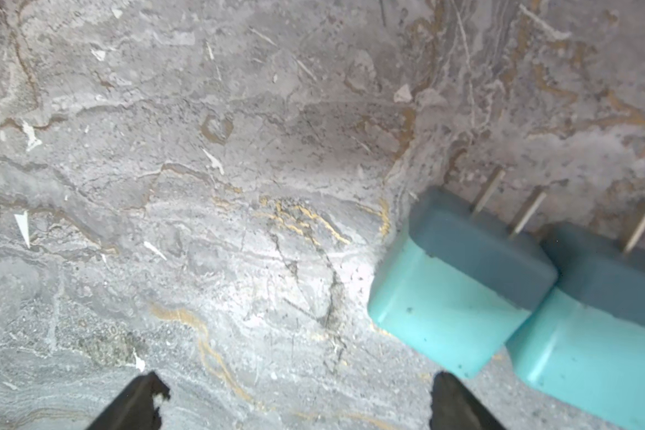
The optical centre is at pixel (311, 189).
(1) Hey, could you tell me where the teal plastic plug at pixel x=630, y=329 sits relative to the gripper camera? Give me x, y, z in centimeters, with the axes defined as x forward, y right, z down.
Solution: [10.5, 9.3, 3.8]
